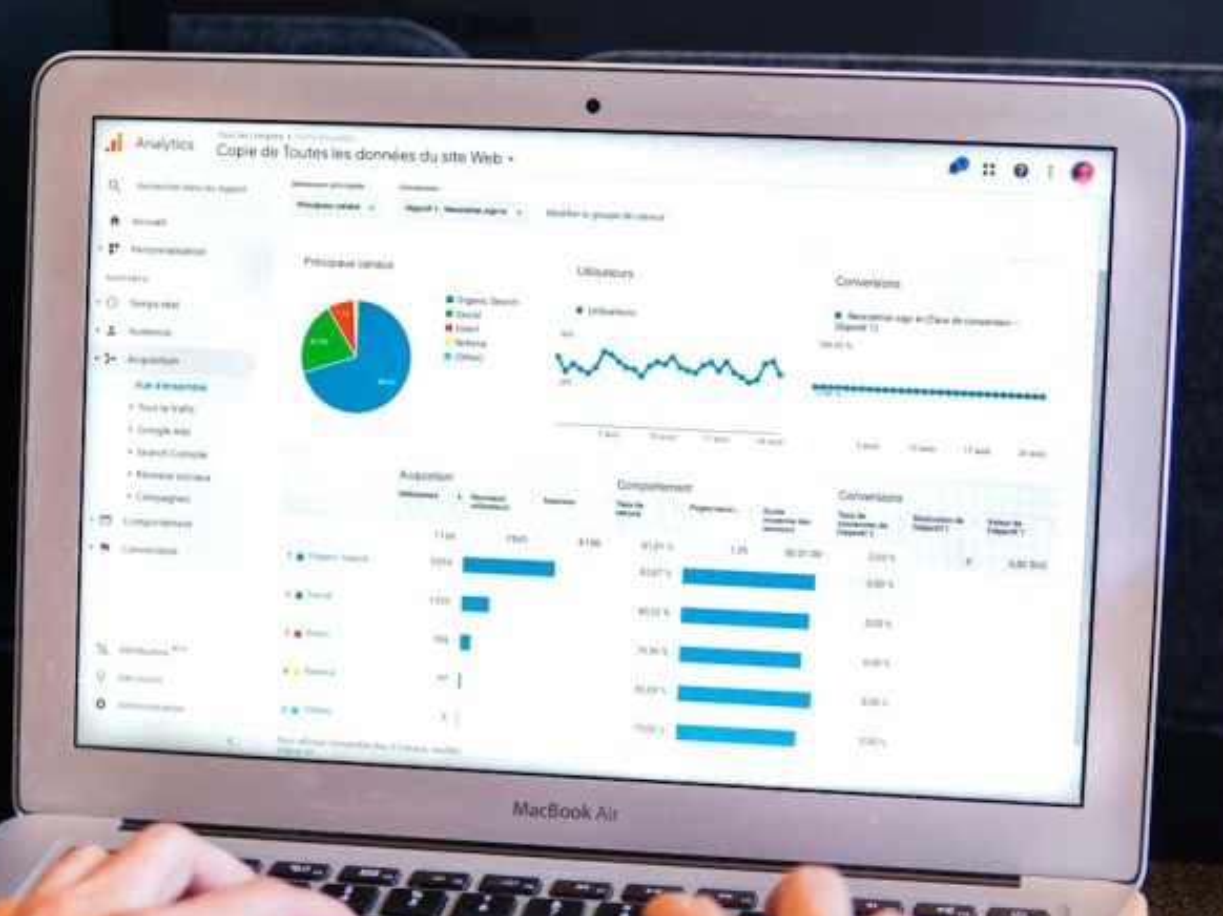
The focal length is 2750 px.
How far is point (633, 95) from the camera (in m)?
0.77
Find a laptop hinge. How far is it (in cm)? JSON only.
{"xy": [591, 854], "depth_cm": 78.7}
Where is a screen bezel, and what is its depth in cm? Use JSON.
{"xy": [635, 805], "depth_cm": 78.2}
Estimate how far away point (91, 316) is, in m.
0.79
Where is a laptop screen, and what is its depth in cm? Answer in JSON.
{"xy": [597, 452], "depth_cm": 77.7}
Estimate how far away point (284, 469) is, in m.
0.79
